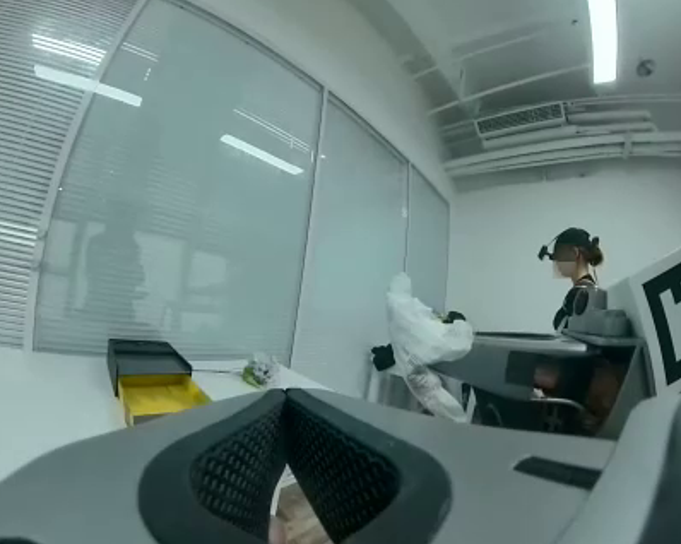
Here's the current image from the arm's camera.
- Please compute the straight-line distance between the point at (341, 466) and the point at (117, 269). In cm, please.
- 90.5 centimeters.
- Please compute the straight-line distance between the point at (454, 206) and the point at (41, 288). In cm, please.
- 358.8 centimeters.
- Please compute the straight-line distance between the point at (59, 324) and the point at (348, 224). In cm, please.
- 143.6 centimeters.
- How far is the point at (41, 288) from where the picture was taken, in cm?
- 44.1 centimeters.
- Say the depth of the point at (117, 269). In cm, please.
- 63.0 centimeters.
